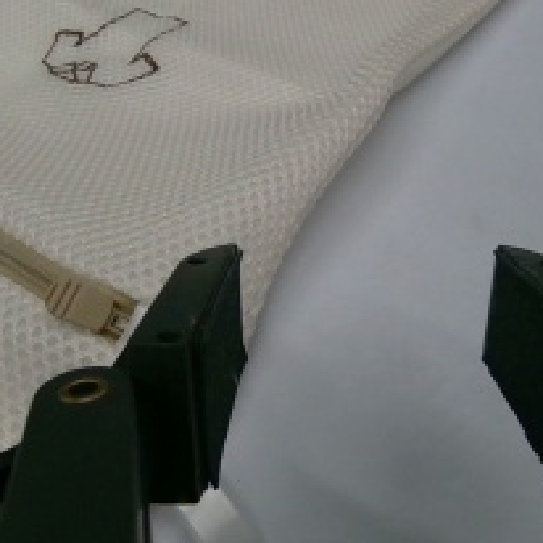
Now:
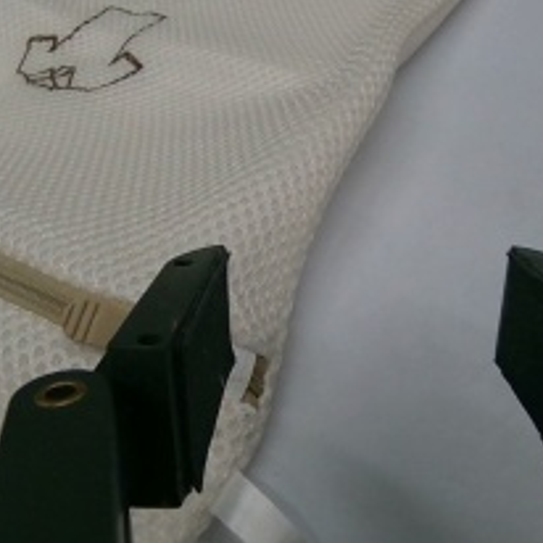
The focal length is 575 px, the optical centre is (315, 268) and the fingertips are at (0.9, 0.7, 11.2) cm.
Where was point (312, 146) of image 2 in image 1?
[300, 158]
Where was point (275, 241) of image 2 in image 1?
[251, 244]
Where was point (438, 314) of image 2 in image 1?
[408, 321]
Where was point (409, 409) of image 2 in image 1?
[372, 413]
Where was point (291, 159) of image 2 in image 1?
[278, 169]
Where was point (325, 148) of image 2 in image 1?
[311, 162]
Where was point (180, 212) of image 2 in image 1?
[168, 208]
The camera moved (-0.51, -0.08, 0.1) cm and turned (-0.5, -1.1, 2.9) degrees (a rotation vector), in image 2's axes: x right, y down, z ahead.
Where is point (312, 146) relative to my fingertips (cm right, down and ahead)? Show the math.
Same point in image 1: (300, 158)
Lens distortion: small
Without the rotation = (300, 158) rotated by (0.5, 1.1, -2.9) degrees = (305, 153)
Parallax in x = 305 - 312 = -7 px, too small to triangulate
Depth ≈ 18.1 cm
Right of the camera = (x - centre x) * depth / focal length = (312 - 315) * 18.1 / 575 = -0.1 cm
Down from the camera = (y - centre y) * depth / focal length = (146 - 268) * 18.1 / 575 = -3.8 cm
Offset = (right, down, depth) - fingertips = (-0.1, -3.8, 18.1) - (0.9, 0.7, 11.2) = (-1.0, -4.5, 6.9) cm
Between the fingers? no
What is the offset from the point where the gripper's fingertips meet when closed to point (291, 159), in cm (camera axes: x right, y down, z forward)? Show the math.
Same point in image 1: (278, 169)
Lens distortion: small
Without the rotation = (278, 169) rotated by (0.5, 1.1, -2.9) degrees = (284, 166)
Parallax in x = 284 - 291 = -7 px, too small to triangulate
Depth ≈ 17.8 cm
Right of the camera = (x - centre x) * depth / focal length = (291 - 315) * 17.8 / 575 = -0.7 cm
Down from the camera = (y - centre y) * depth / focal length = (159 - 268) * 17.8 / 575 = -3.4 cm
Offset = (right, down, depth) - fingertips = (-0.7, -3.4, 17.8) - (0.9, 0.7, 11.2) = (-1.6, -4.1, 6.6) cm
Between the fingers? no
